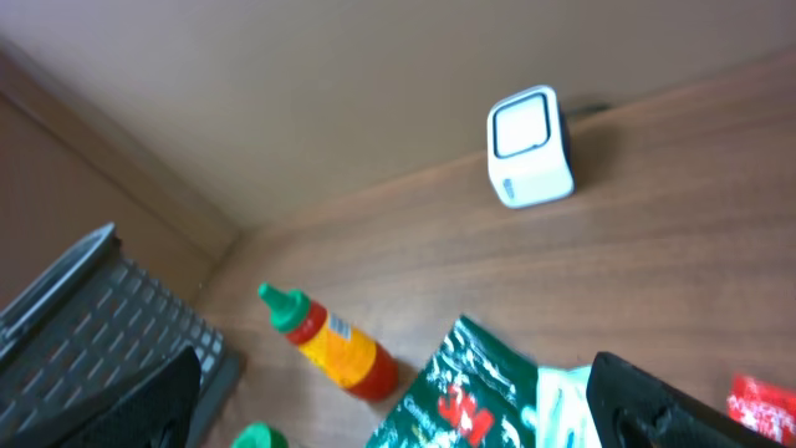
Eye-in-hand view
Along the direction of approach, how far does the red-and-yellow sauce bottle located at column 330, row 345 lie ahead of the tips?
Around 22.9 centimeters.
What's the horizontal offset of the white scanner located at column 534, row 148 from the tool tip in this view?
Right by 16.1 centimeters.
State the lateral offset of the red-and-yellow sauce bottle located at column 330, row 345 with respect to the gripper tips.
Left by 6.3 centimeters.
Project the fingertip-to-white scanner located at column 534, row 148 vector onto the approach axis: how long is it?
Around 39.5 centimeters.
